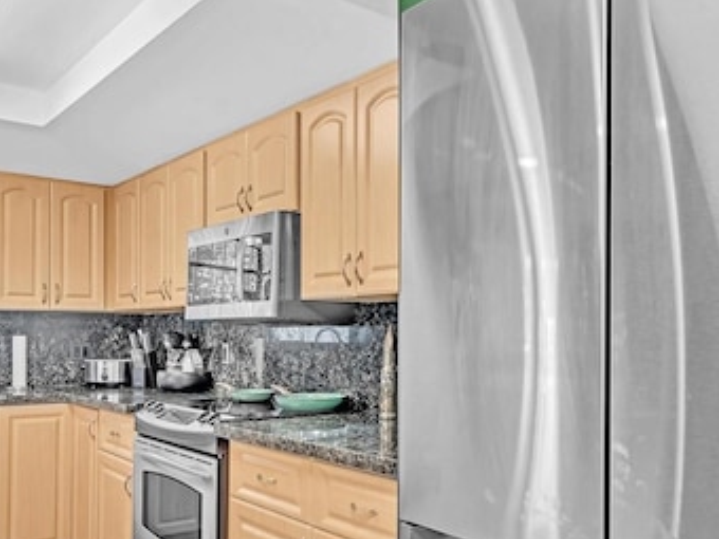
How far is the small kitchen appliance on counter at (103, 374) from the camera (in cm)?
448.4
